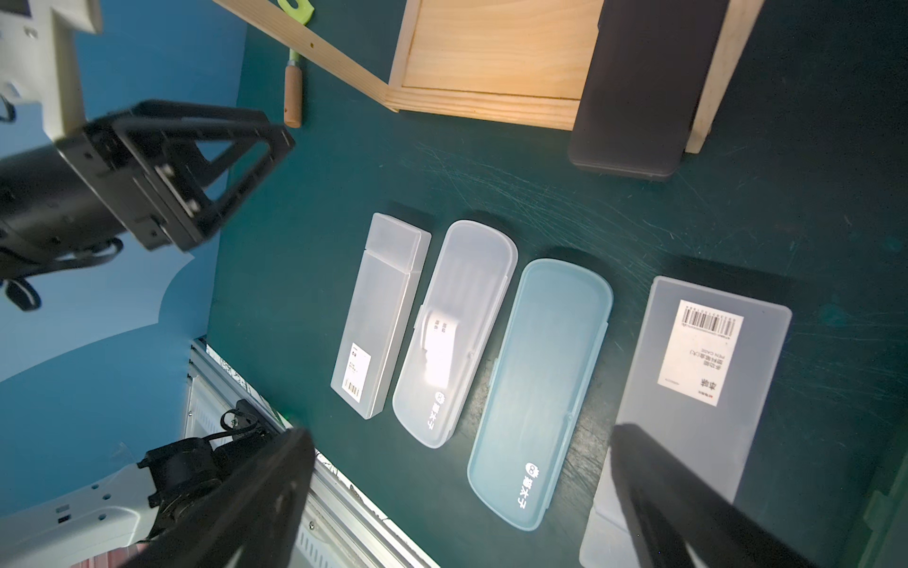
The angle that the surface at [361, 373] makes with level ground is 2°.
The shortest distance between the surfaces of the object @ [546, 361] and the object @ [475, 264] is 1.2 cm.
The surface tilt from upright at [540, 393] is 88°.
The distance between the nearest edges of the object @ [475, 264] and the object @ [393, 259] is 1.7 cm.
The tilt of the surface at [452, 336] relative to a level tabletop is 2°.
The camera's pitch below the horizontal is 59°.
